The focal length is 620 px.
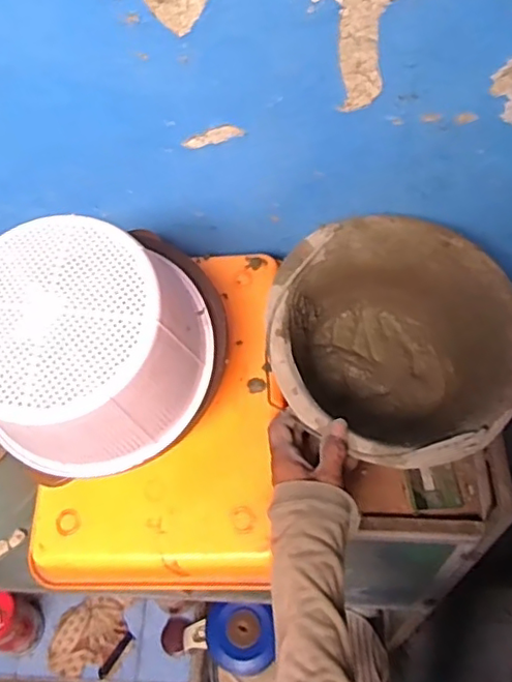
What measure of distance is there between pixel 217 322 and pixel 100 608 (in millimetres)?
1002

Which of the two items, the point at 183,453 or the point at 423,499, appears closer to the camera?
the point at 183,453

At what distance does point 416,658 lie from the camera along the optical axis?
2.034 m

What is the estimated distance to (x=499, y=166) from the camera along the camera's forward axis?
2.132 feet

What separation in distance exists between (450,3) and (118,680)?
1.315 m

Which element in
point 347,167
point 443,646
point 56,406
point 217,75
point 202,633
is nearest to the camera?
point 56,406

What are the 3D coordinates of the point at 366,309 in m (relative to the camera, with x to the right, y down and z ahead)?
(0.136, -0.039, 0.769)

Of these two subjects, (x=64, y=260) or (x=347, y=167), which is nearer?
(x=64, y=260)

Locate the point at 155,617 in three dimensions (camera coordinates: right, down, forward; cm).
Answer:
(-21.2, 57.8, 132.4)

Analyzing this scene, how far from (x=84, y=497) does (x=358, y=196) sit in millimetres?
431

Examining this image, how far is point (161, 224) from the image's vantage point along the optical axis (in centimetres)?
74.4

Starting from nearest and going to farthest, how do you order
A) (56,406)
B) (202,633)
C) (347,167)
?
(56,406) → (347,167) → (202,633)

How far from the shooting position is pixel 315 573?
488 millimetres

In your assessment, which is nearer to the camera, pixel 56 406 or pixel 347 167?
pixel 56 406

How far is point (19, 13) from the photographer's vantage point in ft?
1.685

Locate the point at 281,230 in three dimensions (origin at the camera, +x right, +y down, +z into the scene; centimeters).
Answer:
(3.1, -13.6, 74.9)

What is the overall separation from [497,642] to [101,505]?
1869mm

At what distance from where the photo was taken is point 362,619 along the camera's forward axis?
4.529 feet

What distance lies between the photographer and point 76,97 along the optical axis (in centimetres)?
58.4

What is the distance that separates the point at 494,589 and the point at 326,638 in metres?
1.870

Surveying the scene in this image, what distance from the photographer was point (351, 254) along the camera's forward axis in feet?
2.185

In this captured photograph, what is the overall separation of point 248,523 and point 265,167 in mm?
370

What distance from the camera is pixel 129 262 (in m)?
0.451
